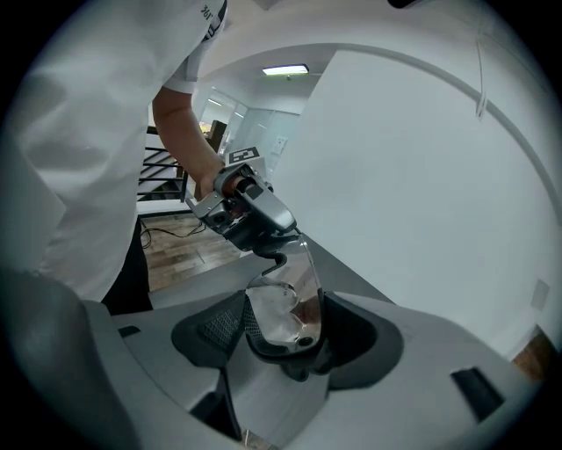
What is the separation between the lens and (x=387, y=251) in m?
0.613

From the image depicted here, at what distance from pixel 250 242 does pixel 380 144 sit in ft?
2.650

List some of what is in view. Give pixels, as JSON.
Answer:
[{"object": "ceiling light", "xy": [286, 69]}]

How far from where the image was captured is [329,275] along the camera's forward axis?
59.9 cm

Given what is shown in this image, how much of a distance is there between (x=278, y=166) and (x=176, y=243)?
1.304 metres

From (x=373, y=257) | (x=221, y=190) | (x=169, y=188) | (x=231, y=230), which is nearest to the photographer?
(x=221, y=190)

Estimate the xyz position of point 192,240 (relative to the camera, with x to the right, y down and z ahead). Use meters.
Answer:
(-1.034, 0.156, 1.344)

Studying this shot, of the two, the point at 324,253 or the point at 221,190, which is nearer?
the point at 221,190

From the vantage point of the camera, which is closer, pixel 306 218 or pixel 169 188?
pixel 306 218

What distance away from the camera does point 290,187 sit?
886 mm

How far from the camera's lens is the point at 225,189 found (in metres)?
0.195

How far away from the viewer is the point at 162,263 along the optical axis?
94.2 cm

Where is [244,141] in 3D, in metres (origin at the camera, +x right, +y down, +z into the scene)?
(-1.133, -2.481, 3.422)

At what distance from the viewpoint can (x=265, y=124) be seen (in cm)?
295.5

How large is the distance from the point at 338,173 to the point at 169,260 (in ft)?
5.106

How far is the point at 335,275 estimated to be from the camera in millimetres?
619

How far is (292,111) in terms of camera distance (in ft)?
8.157

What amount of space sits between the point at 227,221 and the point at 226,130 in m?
4.496
